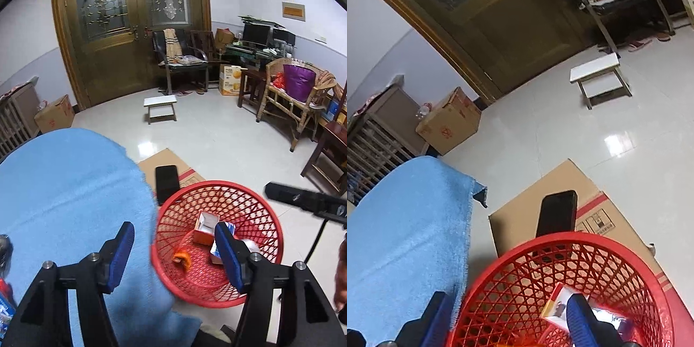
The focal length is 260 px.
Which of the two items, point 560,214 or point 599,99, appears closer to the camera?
point 560,214

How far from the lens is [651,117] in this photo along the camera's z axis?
1.148 meters

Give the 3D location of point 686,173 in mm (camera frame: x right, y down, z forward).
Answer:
(613, -29, 836)

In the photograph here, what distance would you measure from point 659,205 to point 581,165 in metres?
0.454

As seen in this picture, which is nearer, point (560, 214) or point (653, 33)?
point (560, 214)

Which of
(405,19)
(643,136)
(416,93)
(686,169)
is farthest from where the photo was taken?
(416,93)

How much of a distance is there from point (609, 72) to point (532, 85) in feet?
3.650

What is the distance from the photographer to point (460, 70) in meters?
2.399

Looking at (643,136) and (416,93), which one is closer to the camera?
(643,136)

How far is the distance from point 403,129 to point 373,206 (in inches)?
67.92

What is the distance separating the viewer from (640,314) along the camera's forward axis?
22.6 centimetres

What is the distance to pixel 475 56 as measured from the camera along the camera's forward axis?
2363 millimetres

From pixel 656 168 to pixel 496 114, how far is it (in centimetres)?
168.3

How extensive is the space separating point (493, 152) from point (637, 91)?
1.045 metres

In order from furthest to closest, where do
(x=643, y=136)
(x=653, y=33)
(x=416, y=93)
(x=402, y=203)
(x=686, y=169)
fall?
(x=416, y=93), (x=653, y=33), (x=643, y=136), (x=686, y=169), (x=402, y=203)

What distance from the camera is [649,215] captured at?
0.822 m

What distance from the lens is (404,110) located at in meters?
2.312

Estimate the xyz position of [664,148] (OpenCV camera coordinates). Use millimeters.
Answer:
(599, -133, 981)

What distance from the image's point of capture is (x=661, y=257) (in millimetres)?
693

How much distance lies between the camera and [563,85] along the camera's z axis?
1.962 m

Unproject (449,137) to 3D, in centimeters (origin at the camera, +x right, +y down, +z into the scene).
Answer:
(-64.8, -34.4, 234.4)

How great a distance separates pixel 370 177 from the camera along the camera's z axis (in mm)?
2305

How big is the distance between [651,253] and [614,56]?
4.314 ft
